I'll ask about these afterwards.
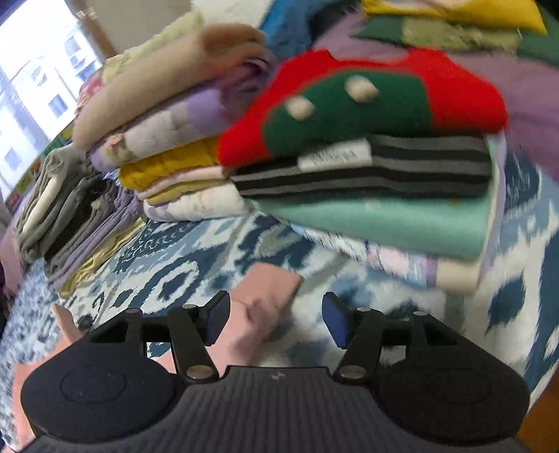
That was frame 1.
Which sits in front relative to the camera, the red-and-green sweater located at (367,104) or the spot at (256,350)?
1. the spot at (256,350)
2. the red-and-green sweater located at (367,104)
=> 2.
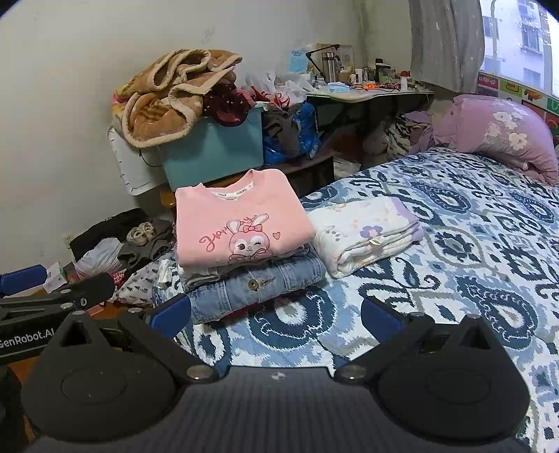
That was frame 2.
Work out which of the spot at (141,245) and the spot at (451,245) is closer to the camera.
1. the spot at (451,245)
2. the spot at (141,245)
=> 1.
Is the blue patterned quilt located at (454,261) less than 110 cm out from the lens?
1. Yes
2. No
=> 1.
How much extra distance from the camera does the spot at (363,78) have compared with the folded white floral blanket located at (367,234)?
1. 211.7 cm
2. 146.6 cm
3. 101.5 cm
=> 3.
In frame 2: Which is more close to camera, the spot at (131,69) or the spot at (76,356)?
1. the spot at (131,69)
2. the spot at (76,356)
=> 2.
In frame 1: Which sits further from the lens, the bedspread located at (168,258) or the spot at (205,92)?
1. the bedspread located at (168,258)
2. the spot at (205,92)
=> 1.
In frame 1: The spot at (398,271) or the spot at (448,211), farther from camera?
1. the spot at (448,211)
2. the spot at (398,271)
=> 2.
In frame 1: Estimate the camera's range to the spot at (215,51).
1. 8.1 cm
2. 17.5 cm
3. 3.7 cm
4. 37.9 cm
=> 2.
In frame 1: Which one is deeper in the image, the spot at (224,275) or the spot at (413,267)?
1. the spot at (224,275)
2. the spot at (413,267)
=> 1.
